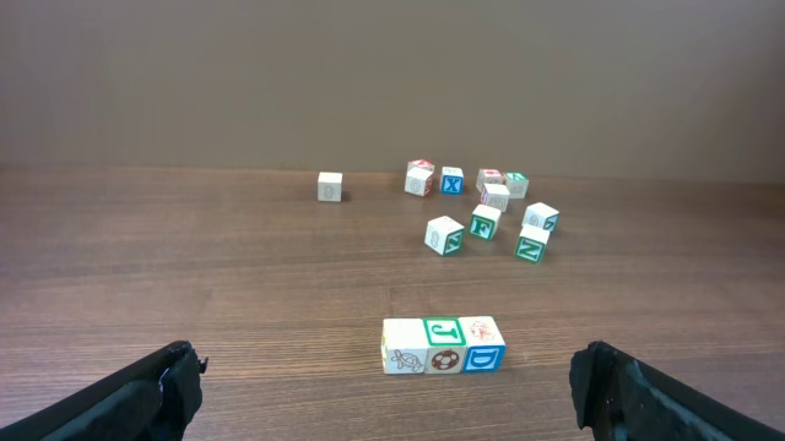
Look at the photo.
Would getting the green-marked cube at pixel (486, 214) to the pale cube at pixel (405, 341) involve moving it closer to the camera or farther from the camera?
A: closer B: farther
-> A
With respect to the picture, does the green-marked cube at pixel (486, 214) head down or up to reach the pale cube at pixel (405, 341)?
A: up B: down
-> B
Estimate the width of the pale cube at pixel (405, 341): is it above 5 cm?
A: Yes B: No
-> B
